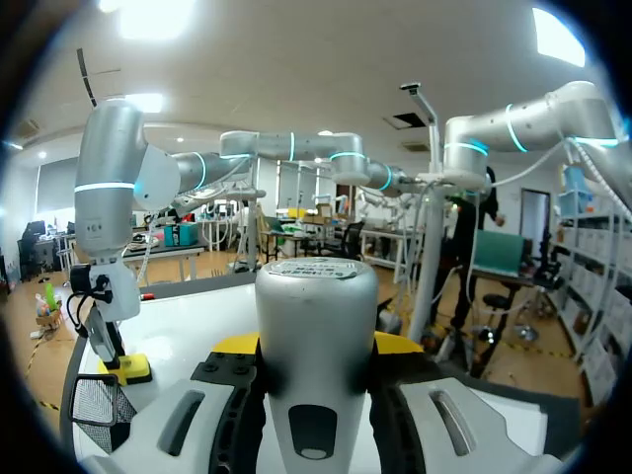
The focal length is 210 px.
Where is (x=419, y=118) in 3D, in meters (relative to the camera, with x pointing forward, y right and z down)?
(2.612, 1.550, -1.988)

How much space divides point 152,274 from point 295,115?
3.47 meters

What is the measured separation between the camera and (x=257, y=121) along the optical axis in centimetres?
318.3

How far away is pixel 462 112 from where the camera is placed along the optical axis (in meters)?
1.99

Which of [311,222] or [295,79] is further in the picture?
[311,222]

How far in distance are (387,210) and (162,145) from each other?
515.9 cm

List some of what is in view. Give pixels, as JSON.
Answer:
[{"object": "probe", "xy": [316, 316]}]

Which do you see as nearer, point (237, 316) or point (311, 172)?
point (237, 316)

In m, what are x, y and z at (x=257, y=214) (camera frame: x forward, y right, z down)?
(2.385, -0.757, -0.353)

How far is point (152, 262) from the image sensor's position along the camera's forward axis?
304.4 cm

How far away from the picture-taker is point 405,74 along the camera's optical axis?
5.209ft

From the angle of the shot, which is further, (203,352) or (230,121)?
(230,121)

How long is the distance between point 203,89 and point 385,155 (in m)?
4.15

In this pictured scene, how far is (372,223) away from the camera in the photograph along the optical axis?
4020 millimetres

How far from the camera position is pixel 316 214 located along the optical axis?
178.65 inches

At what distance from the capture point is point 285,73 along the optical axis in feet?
5.88

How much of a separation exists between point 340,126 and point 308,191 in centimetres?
217.1

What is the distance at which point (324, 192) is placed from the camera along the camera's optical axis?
5.53 m
